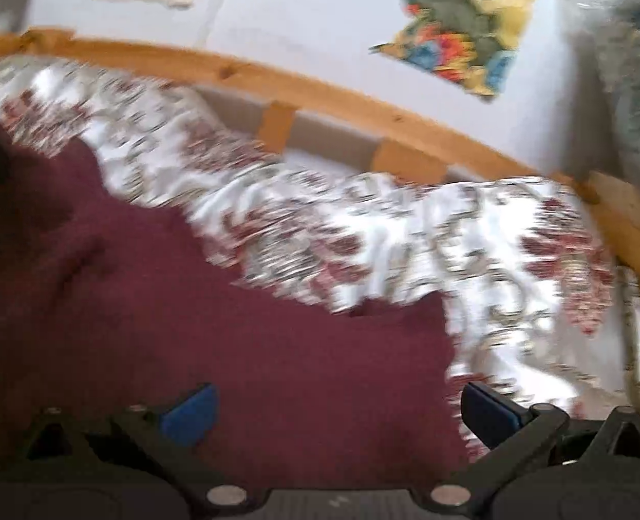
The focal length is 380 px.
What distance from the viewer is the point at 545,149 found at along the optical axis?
23.59 inches

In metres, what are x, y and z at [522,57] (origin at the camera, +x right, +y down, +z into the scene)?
(0.353, -0.376, 0.546)

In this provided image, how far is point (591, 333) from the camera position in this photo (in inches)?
12.94

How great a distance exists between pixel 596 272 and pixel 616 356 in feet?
0.38

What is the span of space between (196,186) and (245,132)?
19.4 cm

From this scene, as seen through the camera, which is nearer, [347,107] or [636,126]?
[636,126]

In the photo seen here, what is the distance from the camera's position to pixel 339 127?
0.58 m

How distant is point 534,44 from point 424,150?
0.32 metres

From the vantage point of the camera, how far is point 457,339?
0.32 meters

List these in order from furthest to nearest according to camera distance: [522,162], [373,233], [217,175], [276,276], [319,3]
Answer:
[522,162] → [319,3] → [217,175] → [373,233] → [276,276]

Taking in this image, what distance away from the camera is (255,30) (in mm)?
574

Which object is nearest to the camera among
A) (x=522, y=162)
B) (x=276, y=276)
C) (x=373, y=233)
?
(x=276, y=276)

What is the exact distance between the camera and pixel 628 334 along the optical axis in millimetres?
320

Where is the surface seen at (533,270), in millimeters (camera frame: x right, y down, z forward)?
(224, 7, 356)

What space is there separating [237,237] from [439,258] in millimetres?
213

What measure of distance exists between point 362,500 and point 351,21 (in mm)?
678

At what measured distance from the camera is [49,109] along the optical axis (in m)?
0.38

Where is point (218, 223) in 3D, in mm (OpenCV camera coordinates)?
(-101, -37, 370)

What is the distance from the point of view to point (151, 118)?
495mm

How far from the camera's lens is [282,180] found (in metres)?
0.50

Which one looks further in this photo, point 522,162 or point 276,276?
point 522,162

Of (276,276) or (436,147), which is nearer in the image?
(276,276)

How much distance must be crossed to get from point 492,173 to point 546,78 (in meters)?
0.24
